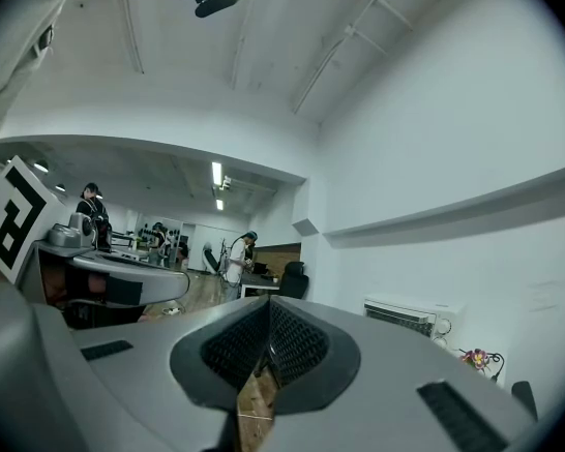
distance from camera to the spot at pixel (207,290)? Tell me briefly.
It's about 3.52 metres away.
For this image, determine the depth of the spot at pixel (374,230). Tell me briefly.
Approximately 1.22 metres.
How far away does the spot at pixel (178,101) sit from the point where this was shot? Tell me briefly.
1.33 metres, roughly.
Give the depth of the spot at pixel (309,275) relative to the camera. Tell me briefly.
Maybe 1.65 metres.
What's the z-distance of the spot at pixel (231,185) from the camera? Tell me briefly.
The spot at pixel (231,185) sits about 3.60 metres away.
